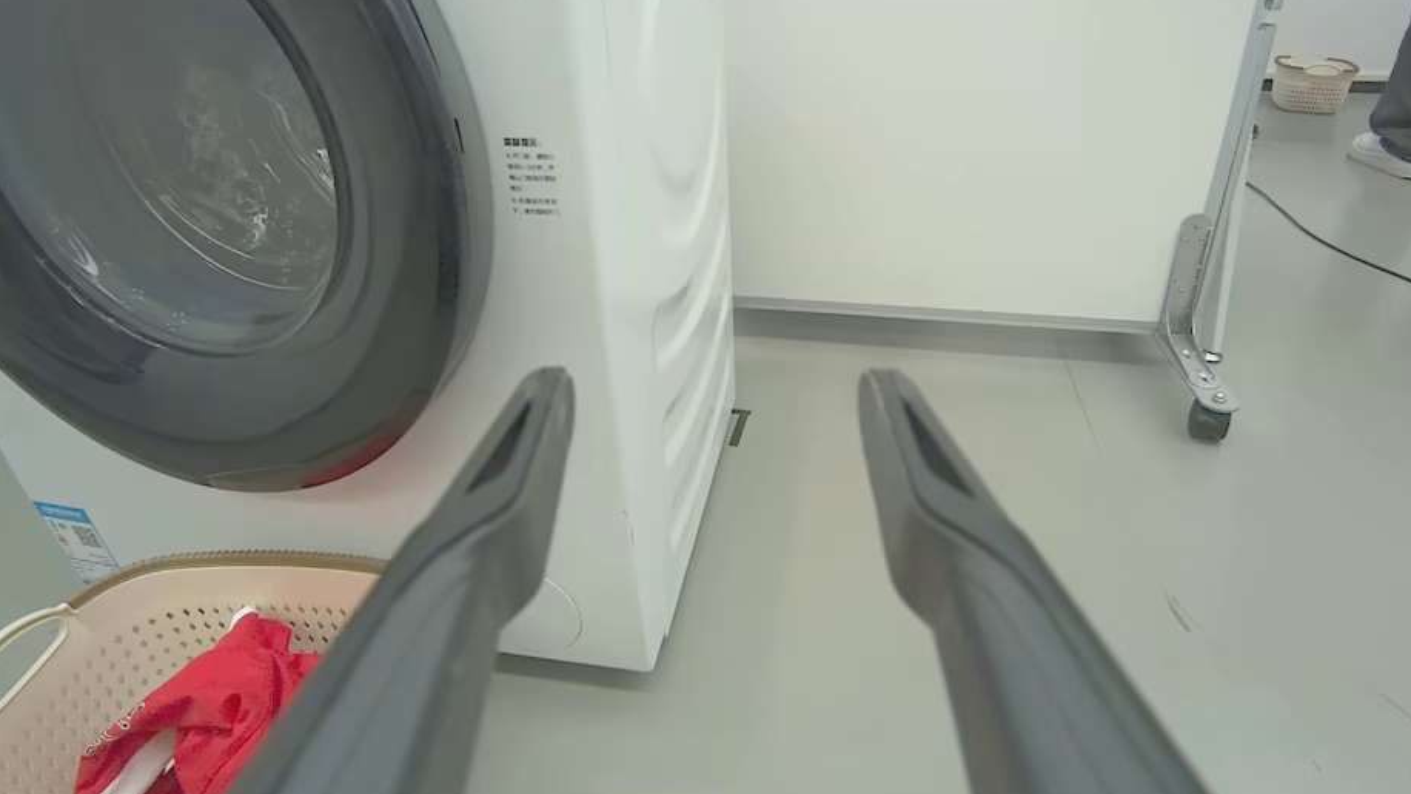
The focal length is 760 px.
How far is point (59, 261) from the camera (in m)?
0.504
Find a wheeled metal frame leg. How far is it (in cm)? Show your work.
Position in the image: (1211, 413)
Opposite edges: (1180, 229), (1208, 440)
Size in the image = sqrt((1208 - 1180)**2 + (440 - 229)**2) = 213 px
True size ~ 24.3 cm
Depth = focal length * true size / size in the image = 760 * 24.3 / 213 = 86.7 cm
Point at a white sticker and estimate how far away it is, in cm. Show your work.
Position in the image: (533, 187)
Opposite edges: (530, 138), (534, 216)
Size in the image = sqrt((534 - 530)**2 + (216 - 138)**2) = 78 px
True size ~ 4.1 cm
Depth = focal length * true size / size in the image = 760 * 4.1 / 78 = 39.9 cm
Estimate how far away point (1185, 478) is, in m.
0.795
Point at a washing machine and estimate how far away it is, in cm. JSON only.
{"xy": [265, 28], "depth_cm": 38.9}
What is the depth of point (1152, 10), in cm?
74.6
